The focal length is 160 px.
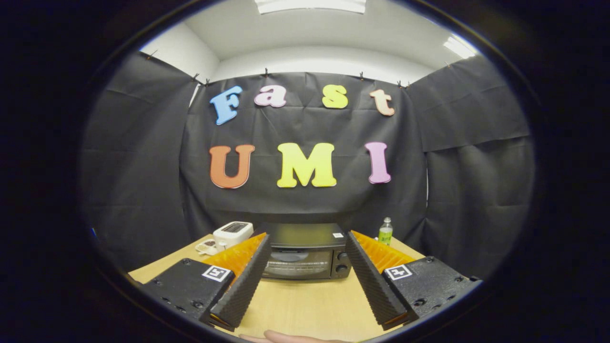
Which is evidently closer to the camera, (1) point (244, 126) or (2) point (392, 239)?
(2) point (392, 239)

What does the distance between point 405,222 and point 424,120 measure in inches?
37.14

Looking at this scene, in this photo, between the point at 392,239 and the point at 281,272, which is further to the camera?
the point at 392,239

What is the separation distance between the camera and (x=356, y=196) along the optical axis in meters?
0.888

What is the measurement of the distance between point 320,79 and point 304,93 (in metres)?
0.251

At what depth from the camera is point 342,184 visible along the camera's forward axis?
0.914m

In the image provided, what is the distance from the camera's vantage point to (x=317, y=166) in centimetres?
93.8

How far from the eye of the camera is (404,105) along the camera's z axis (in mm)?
1048

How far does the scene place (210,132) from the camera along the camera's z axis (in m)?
0.932

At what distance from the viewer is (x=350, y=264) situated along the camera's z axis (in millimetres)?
393

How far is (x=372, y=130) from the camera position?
1.010 metres

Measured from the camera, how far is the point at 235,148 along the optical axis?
0.924 metres

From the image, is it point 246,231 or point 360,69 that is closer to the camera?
point 246,231

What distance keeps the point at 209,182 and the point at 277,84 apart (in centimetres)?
102.0

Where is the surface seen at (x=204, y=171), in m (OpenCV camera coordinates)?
(-0.696, -0.050, 0.869)

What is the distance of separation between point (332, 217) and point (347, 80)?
4.299ft

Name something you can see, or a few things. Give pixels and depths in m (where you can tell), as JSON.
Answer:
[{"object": "wooden table", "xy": [305, 304]}, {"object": "white toaster", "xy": [232, 234], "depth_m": 0.507}, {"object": "black toaster oven", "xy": [305, 252], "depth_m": 0.387}, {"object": "small green-labelled bottle", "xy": [385, 232], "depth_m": 0.556}]

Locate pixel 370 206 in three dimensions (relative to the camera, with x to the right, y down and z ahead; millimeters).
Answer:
(382, 203, 911)
